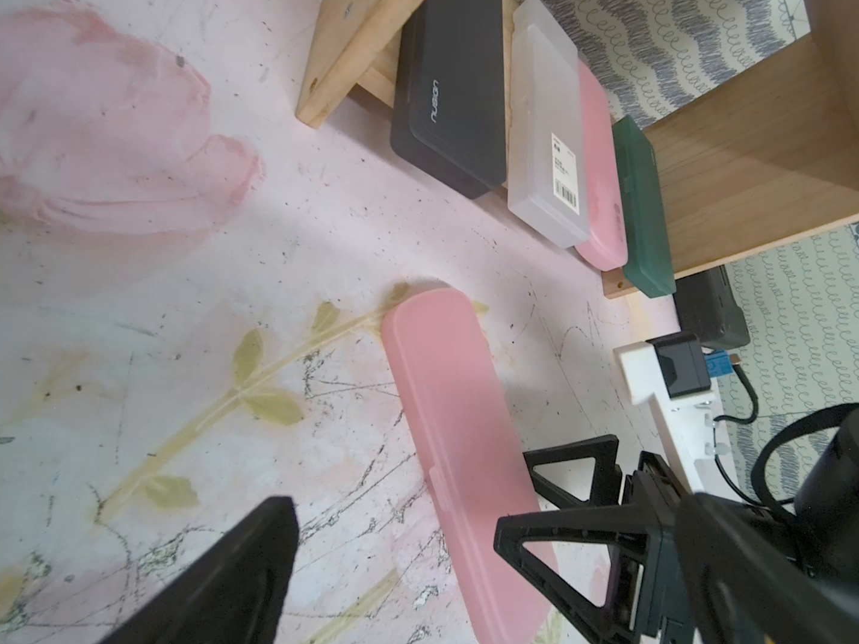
how far do the fingers have to go forward to get to the black case at <448, 128>
Report lengths in cm. -> 16.9
how far should the hand go to the side and up or down to be in front of the black case at <448, 128>
Report lengths in cm. -> 2.1 left, then 6.1 up
Before grasping the pink case at <468, 446>, does the gripper need to go left? Answer yes or no. -> Yes
Please estimate how far the pink case at <468, 446> lies ahead of the gripper tips along its pointing axis. Report lengths in cm. -> 12.9
